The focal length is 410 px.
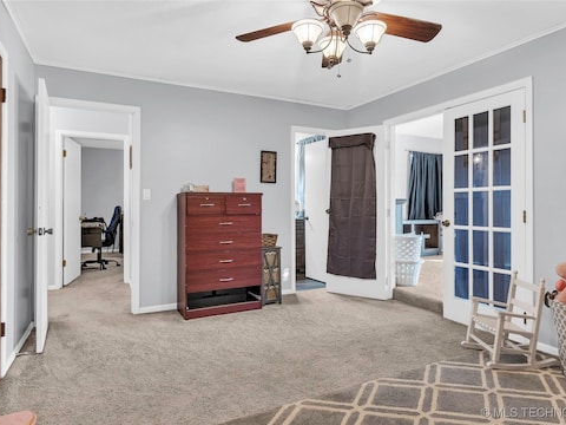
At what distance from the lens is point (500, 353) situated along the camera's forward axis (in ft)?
9.12

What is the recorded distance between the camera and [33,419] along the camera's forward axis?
1196mm

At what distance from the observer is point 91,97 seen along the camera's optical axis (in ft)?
12.4

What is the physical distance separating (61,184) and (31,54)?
233cm

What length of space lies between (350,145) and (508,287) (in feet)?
7.42

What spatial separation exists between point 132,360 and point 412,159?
6687mm

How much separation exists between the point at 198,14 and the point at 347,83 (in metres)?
1.89

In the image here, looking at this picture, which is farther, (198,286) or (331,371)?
(198,286)

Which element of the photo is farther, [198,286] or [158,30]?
[198,286]

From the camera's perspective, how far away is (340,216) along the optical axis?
15.9 ft

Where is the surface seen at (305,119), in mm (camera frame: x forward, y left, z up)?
(4878, -277, 1112)

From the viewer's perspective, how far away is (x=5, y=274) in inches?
96.8

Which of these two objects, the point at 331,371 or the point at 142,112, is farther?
the point at 142,112

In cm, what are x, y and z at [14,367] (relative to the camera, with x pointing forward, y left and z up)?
(259, 171, -99)

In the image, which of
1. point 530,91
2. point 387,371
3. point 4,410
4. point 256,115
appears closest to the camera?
point 4,410

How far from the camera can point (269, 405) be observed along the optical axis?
2129 millimetres

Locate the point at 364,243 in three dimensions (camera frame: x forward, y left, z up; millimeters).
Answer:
(4607, -931, -354)

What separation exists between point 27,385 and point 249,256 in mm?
2133

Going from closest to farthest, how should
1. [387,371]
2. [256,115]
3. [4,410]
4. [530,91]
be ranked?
1. [4,410]
2. [387,371]
3. [530,91]
4. [256,115]

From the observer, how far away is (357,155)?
15.4 feet

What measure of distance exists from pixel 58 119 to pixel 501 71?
484 cm

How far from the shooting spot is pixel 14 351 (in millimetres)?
2766

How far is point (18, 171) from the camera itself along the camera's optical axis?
2.87 metres
